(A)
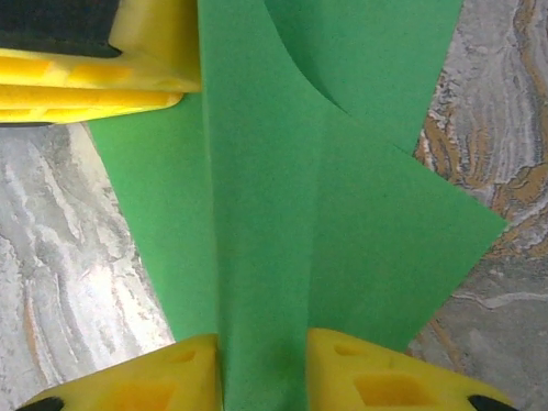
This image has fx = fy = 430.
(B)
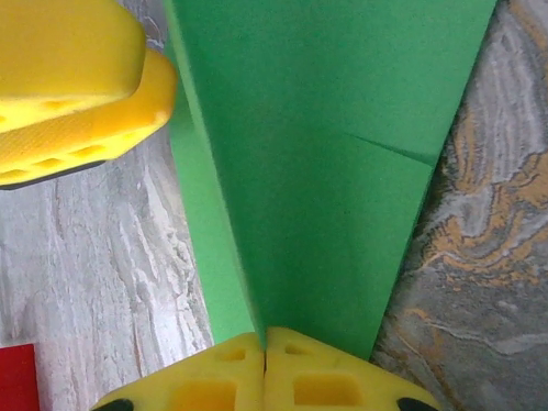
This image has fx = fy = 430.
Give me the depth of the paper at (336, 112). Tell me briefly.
About 9 cm.

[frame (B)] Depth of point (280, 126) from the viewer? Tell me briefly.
Maybe 9 cm.

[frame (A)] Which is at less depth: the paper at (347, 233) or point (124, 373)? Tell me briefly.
Point (124, 373), it seems.

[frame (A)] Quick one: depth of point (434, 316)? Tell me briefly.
I'd say 10 cm.

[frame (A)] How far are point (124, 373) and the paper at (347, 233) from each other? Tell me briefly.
Around 5 cm, point to point.

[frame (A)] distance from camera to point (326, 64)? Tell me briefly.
I'd say 10 cm.

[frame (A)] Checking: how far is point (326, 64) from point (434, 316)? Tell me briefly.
Just about 6 cm.

